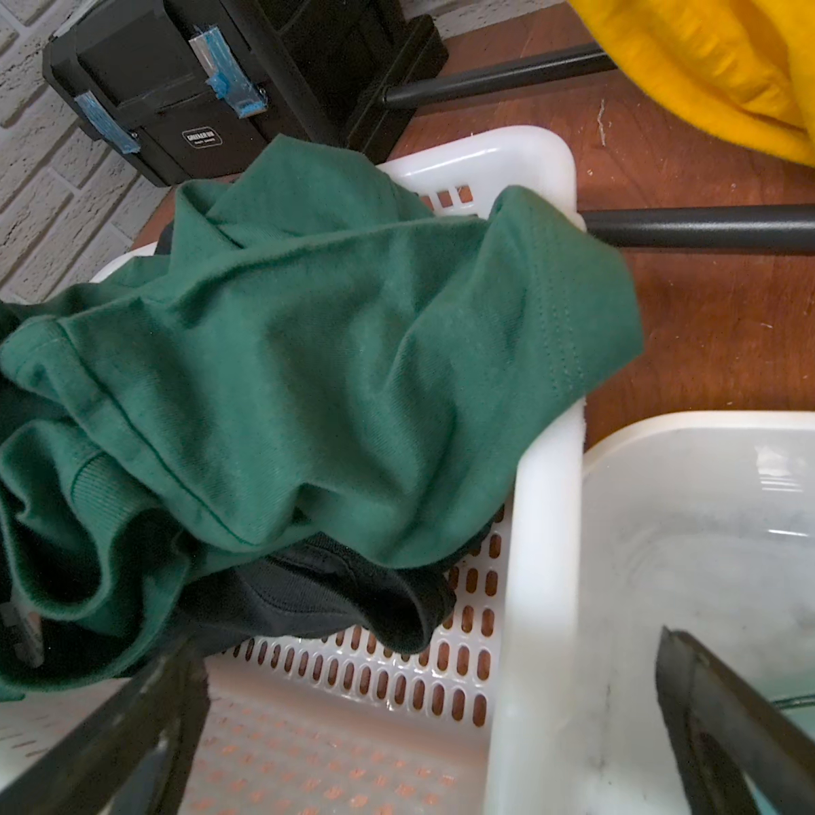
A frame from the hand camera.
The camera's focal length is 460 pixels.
- gripper advance to level with the white basket at pixel <342, 725>: 0.06m
- lateral move to align with the white basket at pixel <342, 725>: left 0.04m
- the white basket at pixel <342, 725> up/down offset (gripper frame): down 0.12m
